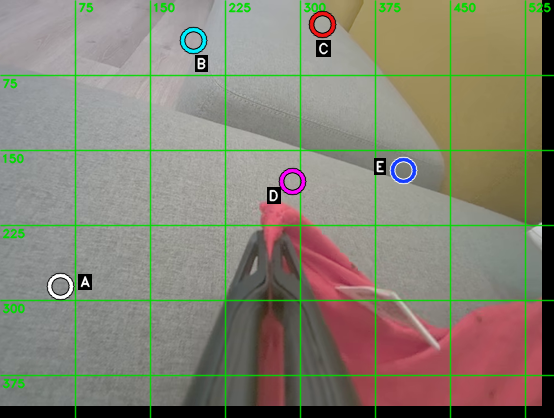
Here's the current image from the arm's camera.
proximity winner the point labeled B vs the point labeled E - the point labeled E
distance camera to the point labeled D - 26 cm
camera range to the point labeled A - 13 cm
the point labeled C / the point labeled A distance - 109 cm
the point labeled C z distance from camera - 96 cm
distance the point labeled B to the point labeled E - 133 cm
